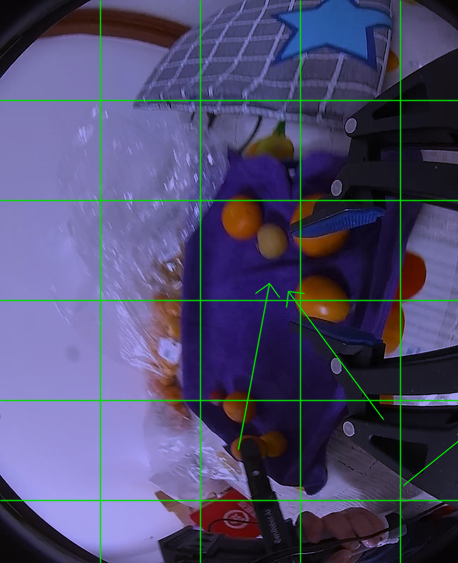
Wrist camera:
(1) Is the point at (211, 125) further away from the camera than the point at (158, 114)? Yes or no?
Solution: no
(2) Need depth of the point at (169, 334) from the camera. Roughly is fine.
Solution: 319 millimeters
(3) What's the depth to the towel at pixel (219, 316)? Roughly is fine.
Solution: 266 millimeters
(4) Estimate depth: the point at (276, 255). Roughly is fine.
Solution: 183 millimeters
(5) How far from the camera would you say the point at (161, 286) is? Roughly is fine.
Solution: 314 millimeters
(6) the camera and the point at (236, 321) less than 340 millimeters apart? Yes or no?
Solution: yes
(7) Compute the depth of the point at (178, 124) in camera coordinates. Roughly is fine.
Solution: 187 millimeters
